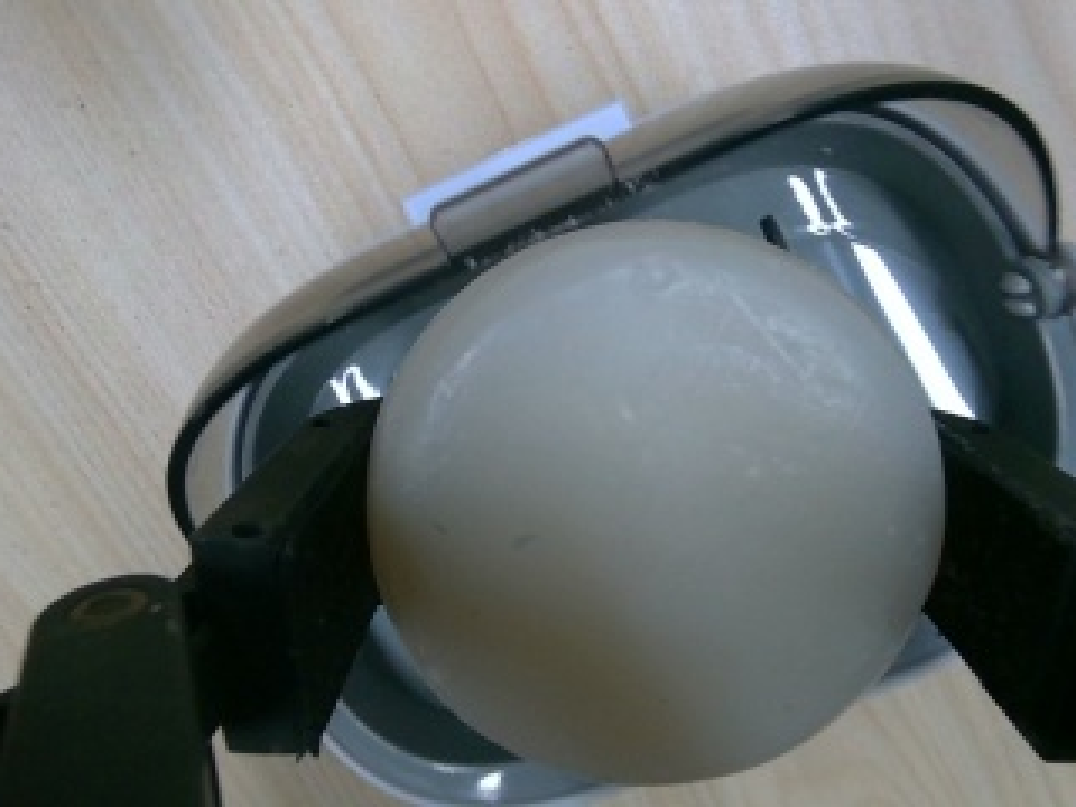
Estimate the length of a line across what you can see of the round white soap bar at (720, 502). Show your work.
Real span ≈ 6.4 cm
Edge pixels: (371, 502), (943, 502)
Span in pixels = 943 - 371 = 572 px
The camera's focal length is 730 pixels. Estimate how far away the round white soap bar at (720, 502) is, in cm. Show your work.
Depth = focal length * real span / span in pixels = 730 * 6.4 / 572 = 8.2 cm
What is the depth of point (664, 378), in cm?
7.4
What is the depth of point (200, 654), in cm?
6.6
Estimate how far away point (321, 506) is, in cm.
7.4
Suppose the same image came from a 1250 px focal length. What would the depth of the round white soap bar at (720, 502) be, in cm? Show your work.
Depth = focal length * real span / span in pixels = 1250 * 6.4 / 572 = 14.0 cm
